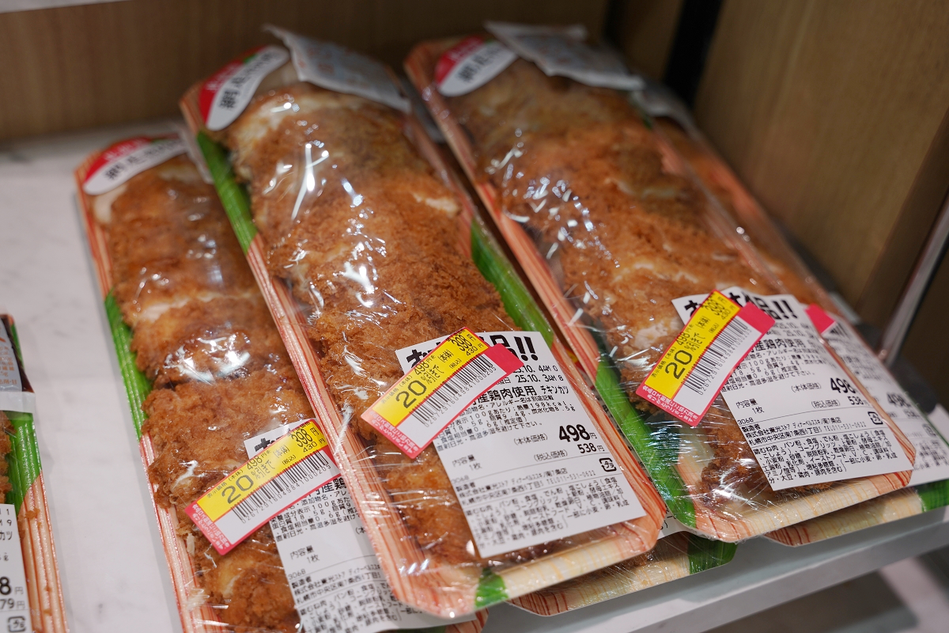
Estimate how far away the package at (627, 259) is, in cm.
53.6
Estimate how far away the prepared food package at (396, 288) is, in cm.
49.9
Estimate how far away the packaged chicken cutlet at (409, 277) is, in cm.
49.9
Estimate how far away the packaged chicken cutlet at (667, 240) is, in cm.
53.6
